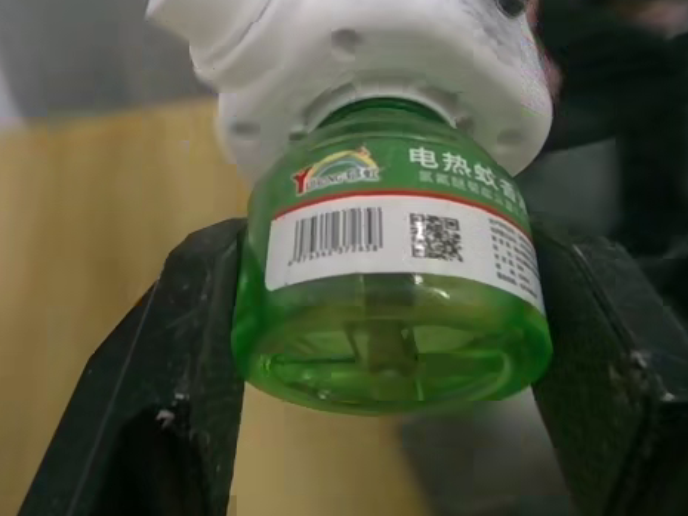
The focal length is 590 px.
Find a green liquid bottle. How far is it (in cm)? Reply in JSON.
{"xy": [389, 277], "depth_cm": 6.2}
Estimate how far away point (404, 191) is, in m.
0.067
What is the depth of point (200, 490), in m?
0.063
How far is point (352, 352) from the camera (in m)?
0.070
